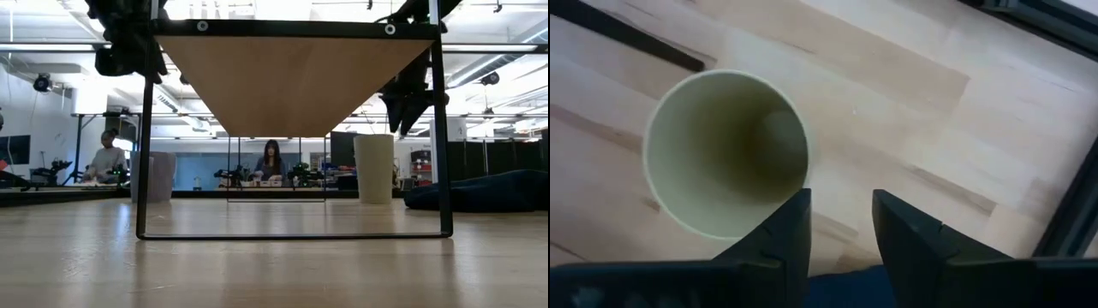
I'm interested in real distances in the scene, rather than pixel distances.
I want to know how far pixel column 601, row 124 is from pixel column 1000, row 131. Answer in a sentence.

It comes to 14.2 inches.

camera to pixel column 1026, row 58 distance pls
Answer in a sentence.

It's roughly 9.2 inches from the lens.

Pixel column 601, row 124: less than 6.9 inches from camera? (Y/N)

N.

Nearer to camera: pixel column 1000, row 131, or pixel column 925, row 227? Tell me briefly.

Pixel column 925, row 227, it seems.

